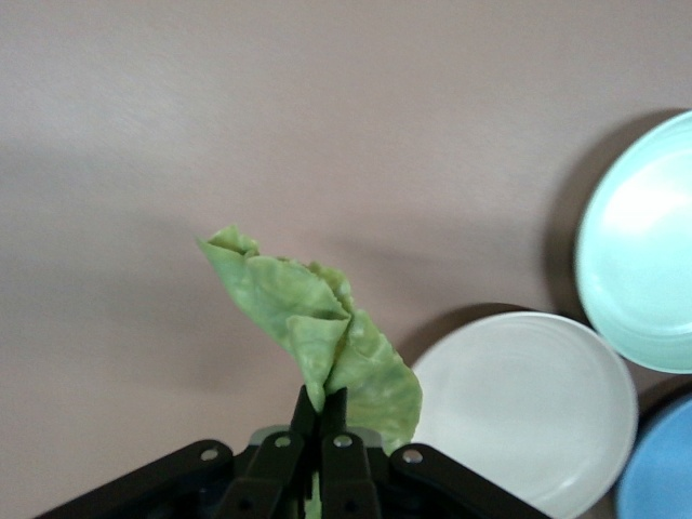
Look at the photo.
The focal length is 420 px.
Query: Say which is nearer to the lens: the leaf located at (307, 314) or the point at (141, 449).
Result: leaf located at (307, 314)
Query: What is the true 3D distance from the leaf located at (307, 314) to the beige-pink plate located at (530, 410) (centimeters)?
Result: 27
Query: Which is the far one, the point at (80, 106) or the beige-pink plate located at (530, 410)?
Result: beige-pink plate located at (530, 410)
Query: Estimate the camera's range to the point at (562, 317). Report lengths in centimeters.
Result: 30
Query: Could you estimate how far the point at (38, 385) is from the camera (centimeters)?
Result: 32
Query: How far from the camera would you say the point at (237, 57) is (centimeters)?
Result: 28
